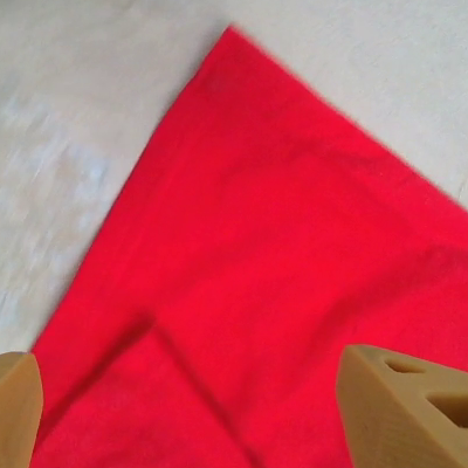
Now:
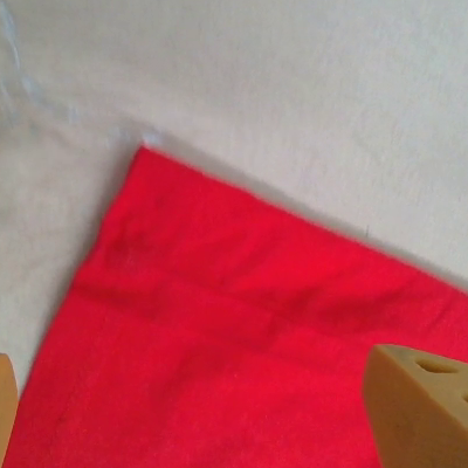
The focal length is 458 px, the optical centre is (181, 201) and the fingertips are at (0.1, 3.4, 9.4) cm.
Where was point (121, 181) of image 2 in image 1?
[210, 48]
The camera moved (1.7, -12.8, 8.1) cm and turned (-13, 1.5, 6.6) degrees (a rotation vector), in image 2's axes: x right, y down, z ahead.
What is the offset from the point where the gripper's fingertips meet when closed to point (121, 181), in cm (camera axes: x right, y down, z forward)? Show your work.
Same point in image 1: (210, 48)
Lens distortion: small
Corrected for the turn = (210, 48) rotated by (13, -1.5, -6.6) degrees = (174, -81)
Disparity in y = -81 - 181 = -262 px
Pixels from centre = -81 - 201 = -282 px
Depth = (focal length * move down - pixels from centre * move ahead) / disparity = (458 * (-12.8) - (-282) * 8.1) / (-262) = (-5862.4 - (-2284.2)) / (-262) = -3578.2 / (-262) = 13.7 cm
Right of the camera = (x - centre x) * depth / focal length = (121 - 181) * 13.7 / 458 = -1.8 cm
Down from the camera = (y - centre y) * depth / focal length = (181 - 201) * 13.7 / 458 = -0.6 cm
From the fingertips = (right, down, depth) - fingertips = (-1.8, -0.6, 13.7) - (0.1, 3.4, 9.4) = (-1.9, -4.0, 4.3) cm
Is that point where the fingertips would close? no
